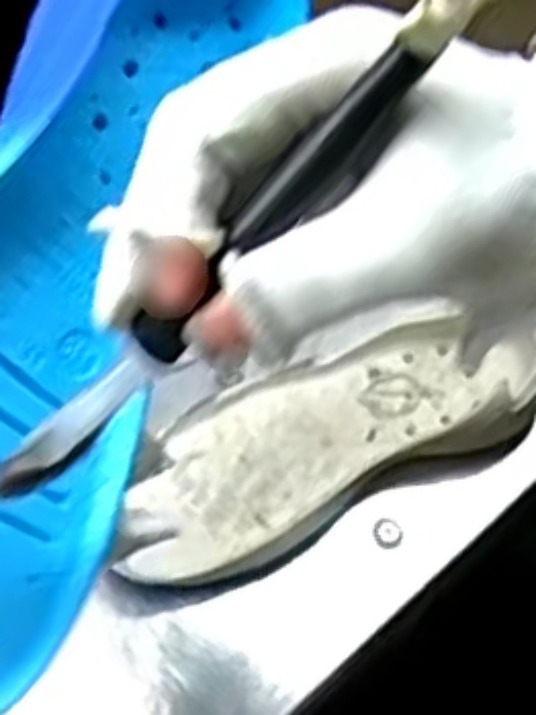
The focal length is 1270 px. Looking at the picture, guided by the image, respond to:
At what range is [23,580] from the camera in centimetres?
36.6

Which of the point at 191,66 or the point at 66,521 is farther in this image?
the point at 191,66

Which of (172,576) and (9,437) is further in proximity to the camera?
(172,576)

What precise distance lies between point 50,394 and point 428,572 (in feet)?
1.32

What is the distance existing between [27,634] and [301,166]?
15.7cm

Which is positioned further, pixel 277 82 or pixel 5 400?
pixel 5 400

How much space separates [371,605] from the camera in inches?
28.78

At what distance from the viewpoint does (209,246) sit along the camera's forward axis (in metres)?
0.30

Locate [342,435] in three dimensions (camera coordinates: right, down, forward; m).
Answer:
(0.044, 0.046, 0.743)

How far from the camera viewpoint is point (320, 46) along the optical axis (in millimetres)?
308

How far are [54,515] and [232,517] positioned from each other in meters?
0.34

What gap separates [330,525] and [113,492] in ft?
1.15

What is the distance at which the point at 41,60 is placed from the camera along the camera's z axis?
38.0cm

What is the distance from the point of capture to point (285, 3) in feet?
1.40

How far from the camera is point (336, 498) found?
718 millimetres

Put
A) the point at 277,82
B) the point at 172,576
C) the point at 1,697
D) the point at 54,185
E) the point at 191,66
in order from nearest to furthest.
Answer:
the point at 277,82
the point at 1,697
the point at 54,185
the point at 191,66
the point at 172,576

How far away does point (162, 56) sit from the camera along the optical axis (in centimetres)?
41.0

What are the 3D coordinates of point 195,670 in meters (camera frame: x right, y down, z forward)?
(-0.041, 0.176, 0.705)

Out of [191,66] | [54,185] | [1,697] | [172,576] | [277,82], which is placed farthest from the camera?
[172,576]

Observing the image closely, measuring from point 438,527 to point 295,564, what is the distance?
0.289 feet

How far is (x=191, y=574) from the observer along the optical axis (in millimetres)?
685

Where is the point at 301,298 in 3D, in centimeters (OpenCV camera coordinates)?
(0.8, -1.4, 29.5)

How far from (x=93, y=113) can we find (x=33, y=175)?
0.101 ft
